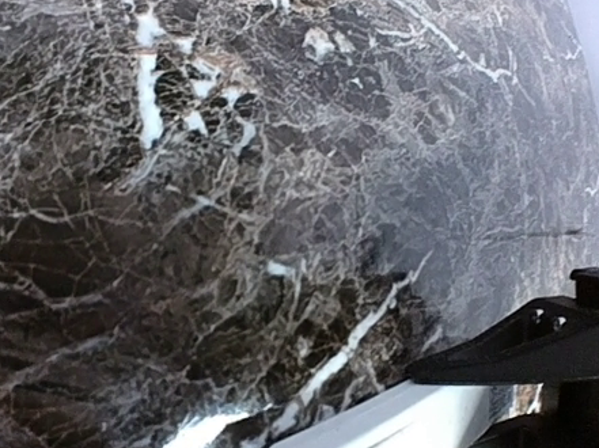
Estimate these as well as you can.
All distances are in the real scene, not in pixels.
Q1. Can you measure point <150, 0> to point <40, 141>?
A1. 5.2 centimeters

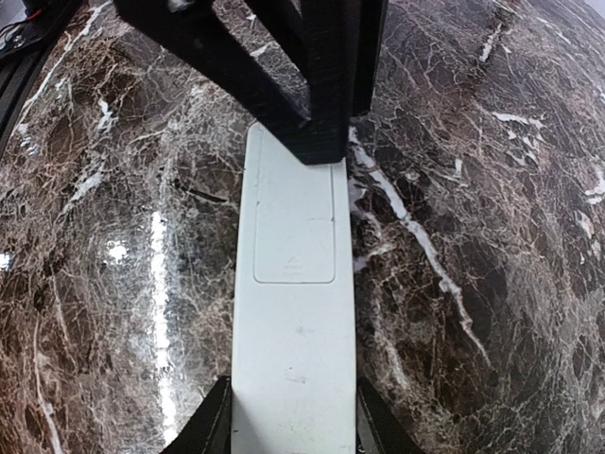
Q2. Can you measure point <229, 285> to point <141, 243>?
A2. 4.2 centimeters

